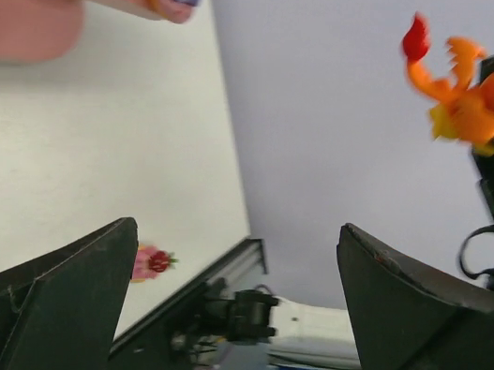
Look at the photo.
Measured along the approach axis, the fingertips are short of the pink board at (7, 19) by 26.9 cm.
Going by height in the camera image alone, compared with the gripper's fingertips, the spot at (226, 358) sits lower.
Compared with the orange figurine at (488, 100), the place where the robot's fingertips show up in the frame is lower.
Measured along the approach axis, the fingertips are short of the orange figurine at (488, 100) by 9.9 cm.
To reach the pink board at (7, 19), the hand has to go left.
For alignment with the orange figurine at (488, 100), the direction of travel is right.
